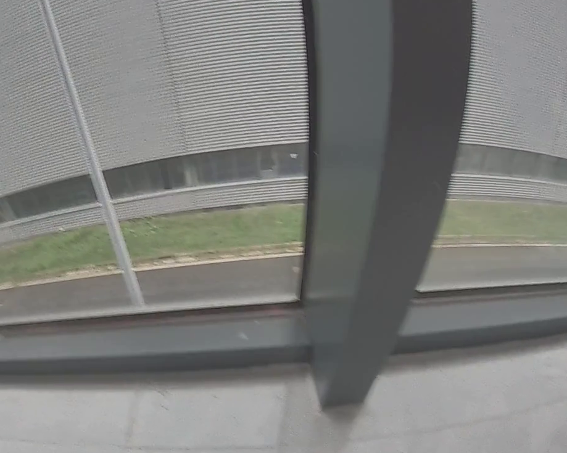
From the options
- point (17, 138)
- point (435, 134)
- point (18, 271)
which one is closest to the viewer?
point (435, 134)

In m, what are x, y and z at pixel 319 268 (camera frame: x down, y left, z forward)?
(0.051, -0.046, 0.417)

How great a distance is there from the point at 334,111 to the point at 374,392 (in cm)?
36.0

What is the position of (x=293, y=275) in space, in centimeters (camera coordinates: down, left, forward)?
(7.2, -1.7, 48.8)

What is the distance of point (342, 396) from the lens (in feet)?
1.273

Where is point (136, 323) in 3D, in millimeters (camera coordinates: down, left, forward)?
(148, 226, 451)

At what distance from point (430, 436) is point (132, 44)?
58.5cm

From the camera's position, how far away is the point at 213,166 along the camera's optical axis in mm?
394

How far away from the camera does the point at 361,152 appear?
10.91 inches

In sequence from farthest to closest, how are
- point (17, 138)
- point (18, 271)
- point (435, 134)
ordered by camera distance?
point (18, 271)
point (17, 138)
point (435, 134)

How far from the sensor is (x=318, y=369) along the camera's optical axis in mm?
418

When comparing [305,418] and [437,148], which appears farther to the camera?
[305,418]

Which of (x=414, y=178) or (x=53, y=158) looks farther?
(x=53, y=158)

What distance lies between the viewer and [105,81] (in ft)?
1.052

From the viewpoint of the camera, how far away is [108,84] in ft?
1.061

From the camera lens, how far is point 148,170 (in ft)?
1.238

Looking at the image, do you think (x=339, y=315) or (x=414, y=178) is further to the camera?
(x=339, y=315)

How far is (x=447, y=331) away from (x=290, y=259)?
0.267 meters

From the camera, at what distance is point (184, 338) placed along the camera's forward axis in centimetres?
43.4

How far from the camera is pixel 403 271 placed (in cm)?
29.7

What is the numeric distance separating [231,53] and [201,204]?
18.3 centimetres

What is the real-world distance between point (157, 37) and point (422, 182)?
0.942 feet

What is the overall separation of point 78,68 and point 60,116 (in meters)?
0.061
